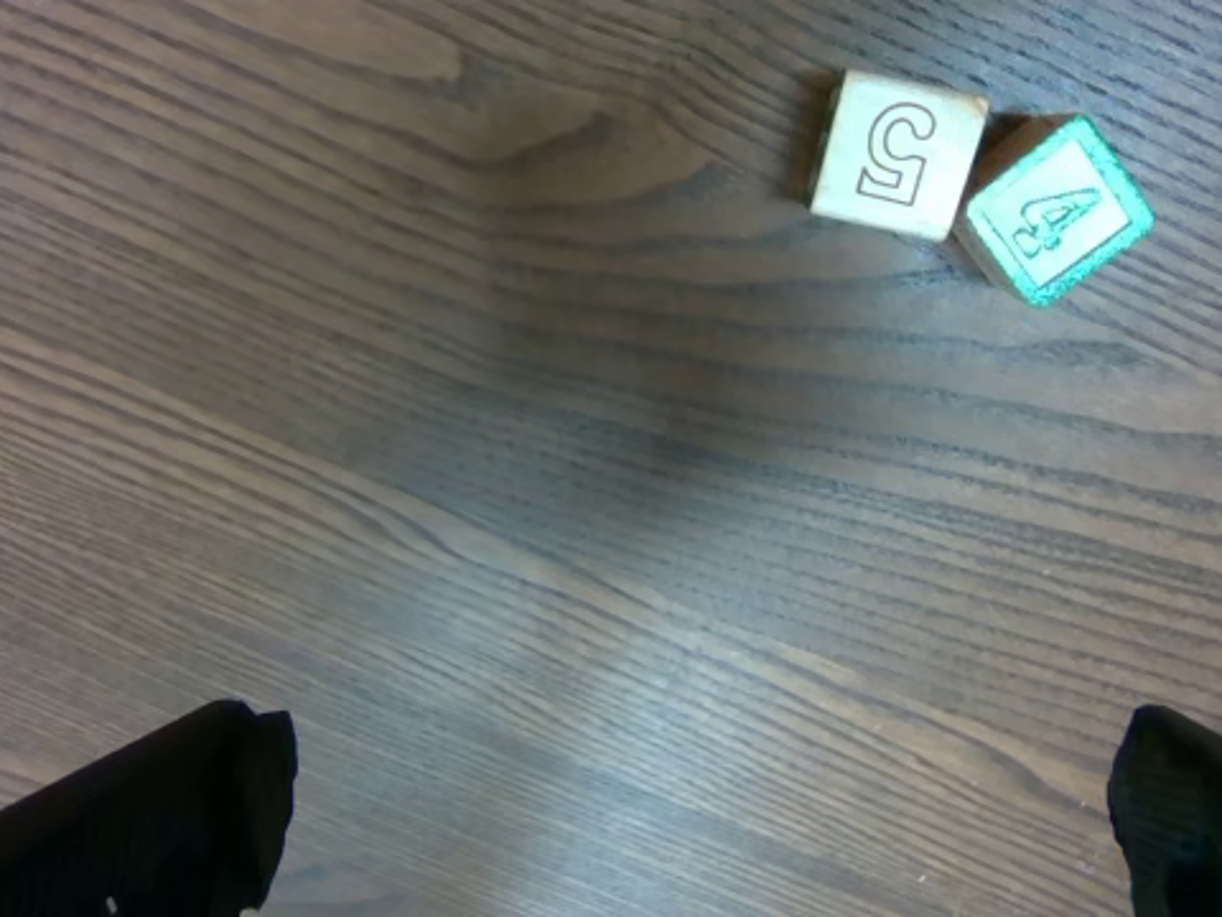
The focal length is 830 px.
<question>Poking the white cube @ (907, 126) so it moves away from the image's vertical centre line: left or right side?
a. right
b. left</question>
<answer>b.</answer>
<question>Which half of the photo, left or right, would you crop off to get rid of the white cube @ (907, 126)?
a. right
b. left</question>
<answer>a.</answer>
